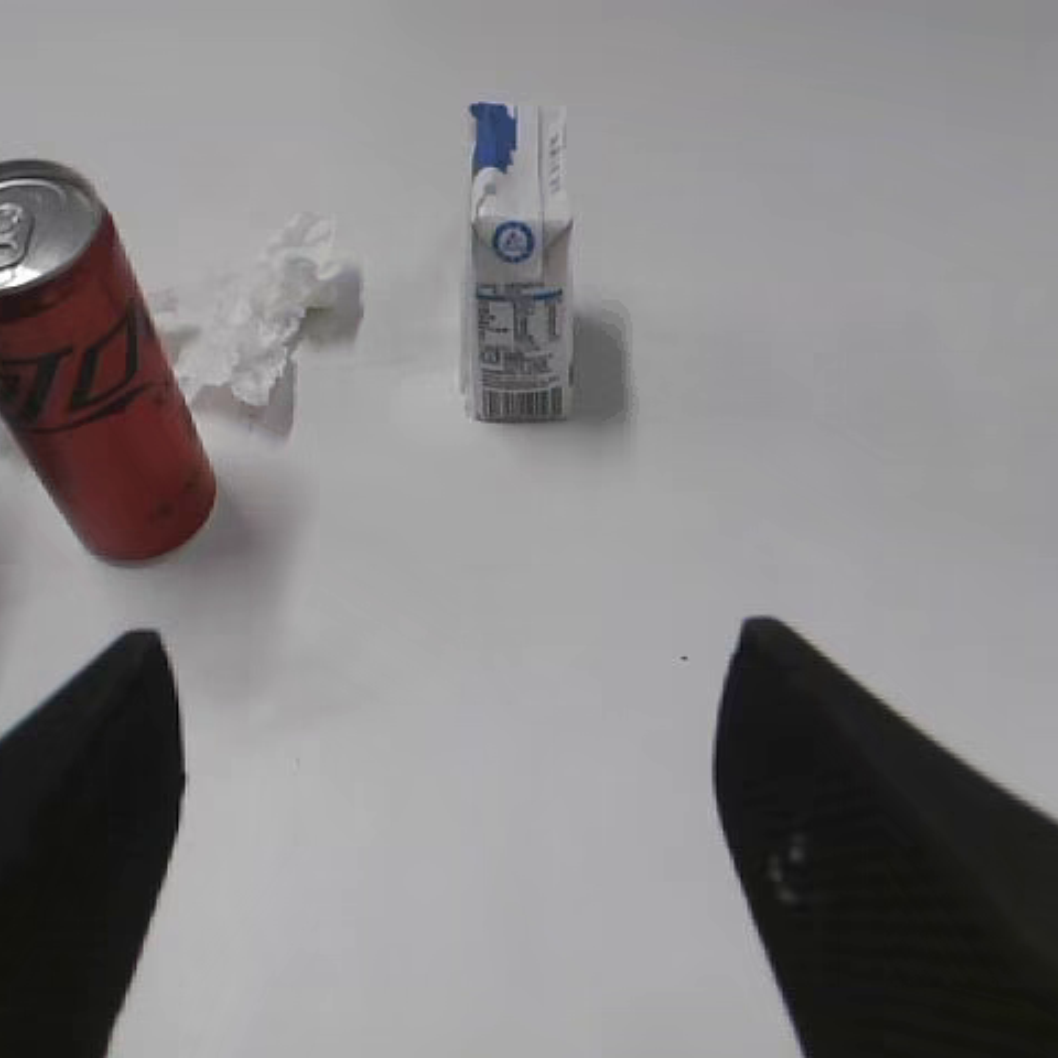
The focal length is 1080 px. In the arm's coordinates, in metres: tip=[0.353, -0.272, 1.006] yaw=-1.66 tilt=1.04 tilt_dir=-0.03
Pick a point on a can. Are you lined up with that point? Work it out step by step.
Can: pixel (23, 270)
Spot straight below the gripper: (522, 1036)
Offset right in the image ≈ -0.122 m
Offset up in the image ≈ 0.171 m
Image right, in the arm's axes = (cos(yaw), sin(yaw)) = (cos(-1.66), sin(-1.66)) = (-0.089, -0.996)
Image up, in the arm's axes = (-sin(yaw), cos(yaw)) = (0.996, -0.089)
Move = offset right * image right + offset up * image up = -0.122 * (-0.089, -0.996) + 0.171 * (0.996, -0.089) = (0.181, 0.106) m
New position = tip + move = (0.353, -0.272) + (0.181, 0.106) = (0.534, -0.166) m
Distance to move = sqrt(0.181^2 + 0.106^2) = 0.210 m
Lined up (within 0.02 m)? 0.210 >= 0.02, so no
